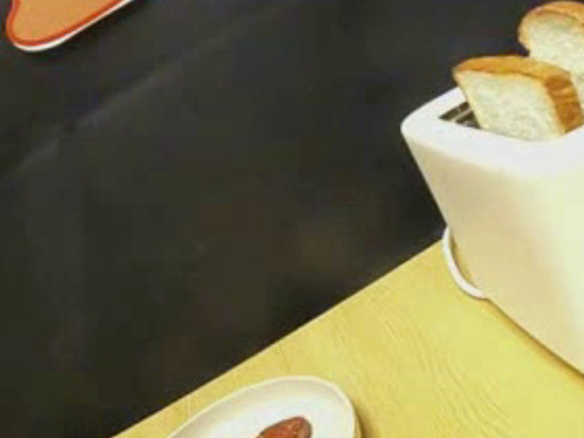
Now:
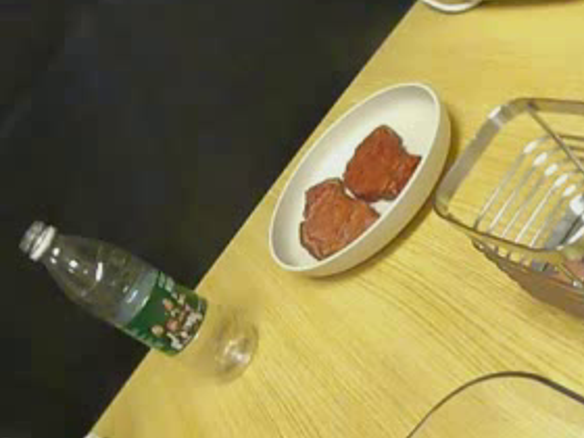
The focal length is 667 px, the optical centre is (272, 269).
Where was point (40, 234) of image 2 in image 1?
out of view
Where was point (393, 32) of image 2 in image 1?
[394, 271]
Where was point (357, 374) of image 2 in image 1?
out of view
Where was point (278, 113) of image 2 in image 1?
[232, 304]
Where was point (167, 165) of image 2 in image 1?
[88, 321]
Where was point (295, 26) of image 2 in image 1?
[291, 213]
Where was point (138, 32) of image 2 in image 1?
[107, 169]
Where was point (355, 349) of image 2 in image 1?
out of view
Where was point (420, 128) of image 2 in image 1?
out of view
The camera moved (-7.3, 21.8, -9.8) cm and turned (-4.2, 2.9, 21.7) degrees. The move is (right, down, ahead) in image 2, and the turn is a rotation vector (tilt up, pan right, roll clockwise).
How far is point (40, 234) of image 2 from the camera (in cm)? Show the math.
Same point in image 1: out of view, so can't triangulate
Depth ≈ 49.9 cm
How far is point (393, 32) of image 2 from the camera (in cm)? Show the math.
Same point in image 1: (394, 271)
Lens distortion: too large to triangulate
Depth ≈ 74.2 cm
